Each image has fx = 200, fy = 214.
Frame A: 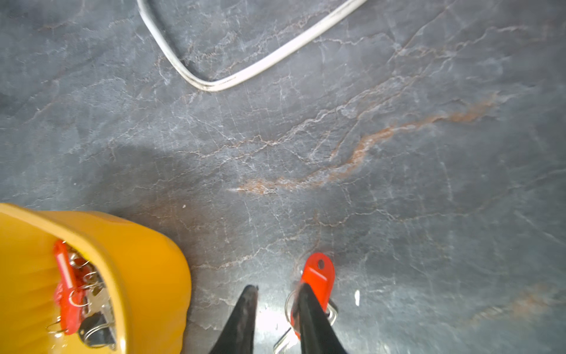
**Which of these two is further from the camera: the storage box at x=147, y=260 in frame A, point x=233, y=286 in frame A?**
point x=233, y=286 in frame A

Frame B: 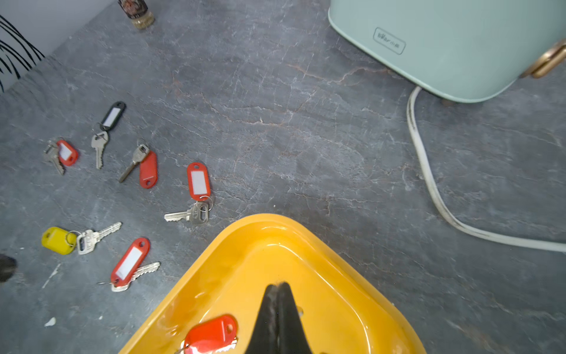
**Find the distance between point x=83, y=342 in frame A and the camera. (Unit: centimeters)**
~17.1 centimetres

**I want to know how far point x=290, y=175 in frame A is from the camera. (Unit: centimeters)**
~14.4 centimetres

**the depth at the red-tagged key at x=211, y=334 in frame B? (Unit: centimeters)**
~18.0 centimetres

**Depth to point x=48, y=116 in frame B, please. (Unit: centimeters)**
~30.6 centimetres

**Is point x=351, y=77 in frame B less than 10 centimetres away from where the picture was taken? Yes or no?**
no

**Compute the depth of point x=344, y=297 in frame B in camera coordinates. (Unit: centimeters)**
~18.0 centimetres

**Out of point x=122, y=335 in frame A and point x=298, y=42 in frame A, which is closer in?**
point x=122, y=335 in frame A

